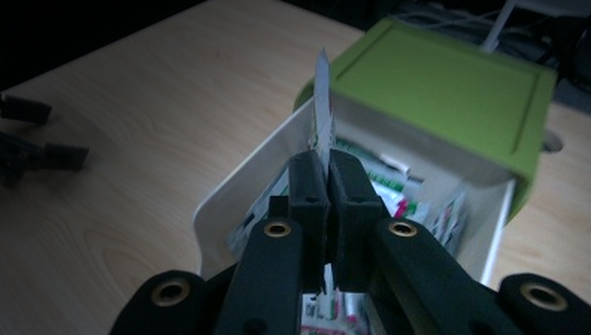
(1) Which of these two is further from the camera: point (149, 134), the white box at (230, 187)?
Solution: point (149, 134)
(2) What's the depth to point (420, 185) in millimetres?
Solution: 219 millimetres or so.
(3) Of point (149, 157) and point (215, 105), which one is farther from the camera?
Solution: Point (215, 105) is more distant.
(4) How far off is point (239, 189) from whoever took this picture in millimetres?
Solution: Maybe 188 millimetres.
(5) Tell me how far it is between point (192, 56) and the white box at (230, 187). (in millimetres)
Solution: Somewhere around 345 millimetres.
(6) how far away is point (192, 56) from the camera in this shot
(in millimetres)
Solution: Somewhere near 459 millimetres.
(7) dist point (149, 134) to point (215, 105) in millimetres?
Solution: Best guess: 83 millimetres.
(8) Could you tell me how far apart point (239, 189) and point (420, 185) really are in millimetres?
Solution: That's roughly 120 millimetres.
